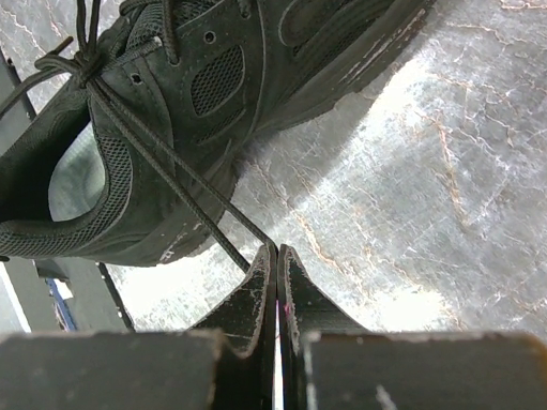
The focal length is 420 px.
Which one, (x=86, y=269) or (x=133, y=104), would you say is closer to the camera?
(x=133, y=104)

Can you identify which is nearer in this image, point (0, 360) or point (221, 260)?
point (0, 360)

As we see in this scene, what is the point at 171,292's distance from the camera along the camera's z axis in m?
0.295

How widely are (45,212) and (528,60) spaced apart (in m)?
0.253

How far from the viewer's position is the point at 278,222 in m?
0.246

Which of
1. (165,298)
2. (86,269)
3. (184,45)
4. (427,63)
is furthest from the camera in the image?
(86,269)

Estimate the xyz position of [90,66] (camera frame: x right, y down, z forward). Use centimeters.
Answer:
(-6.8, -5.1, 15.5)

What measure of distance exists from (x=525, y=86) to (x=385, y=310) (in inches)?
4.92

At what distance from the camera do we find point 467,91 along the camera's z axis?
7.46 inches

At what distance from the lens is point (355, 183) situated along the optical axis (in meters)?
0.220

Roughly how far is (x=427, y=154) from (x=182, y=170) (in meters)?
0.117

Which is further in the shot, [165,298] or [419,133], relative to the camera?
[165,298]

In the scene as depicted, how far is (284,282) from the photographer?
0.110 meters

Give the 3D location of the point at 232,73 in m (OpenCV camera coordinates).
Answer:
(-0.016, -0.052, 0.164)

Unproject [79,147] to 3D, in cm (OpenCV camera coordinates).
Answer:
(-11.1, -3.3, 24.1)

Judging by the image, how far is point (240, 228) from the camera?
26.1 cm

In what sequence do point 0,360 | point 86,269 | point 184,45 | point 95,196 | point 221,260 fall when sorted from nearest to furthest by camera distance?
point 0,360
point 184,45
point 95,196
point 221,260
point 86,269

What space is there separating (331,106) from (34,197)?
16.6 centimetres

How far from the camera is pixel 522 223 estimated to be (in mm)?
182

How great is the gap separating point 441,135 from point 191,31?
123 mm

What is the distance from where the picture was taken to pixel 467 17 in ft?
0.613

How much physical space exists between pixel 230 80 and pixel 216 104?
0.038 feet

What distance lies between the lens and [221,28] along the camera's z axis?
0.496 feet
